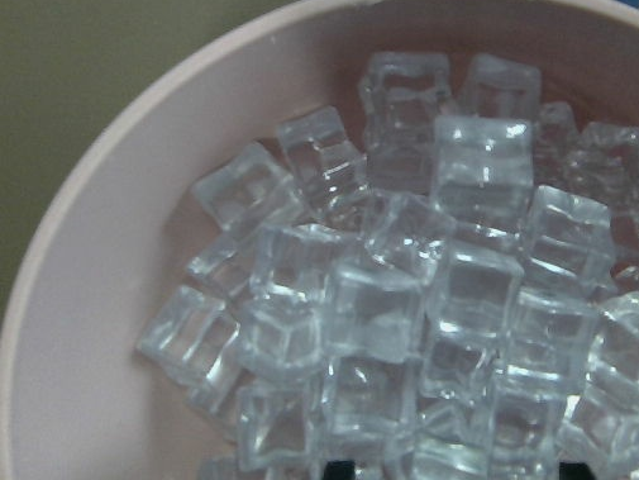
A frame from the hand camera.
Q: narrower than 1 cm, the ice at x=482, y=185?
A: no
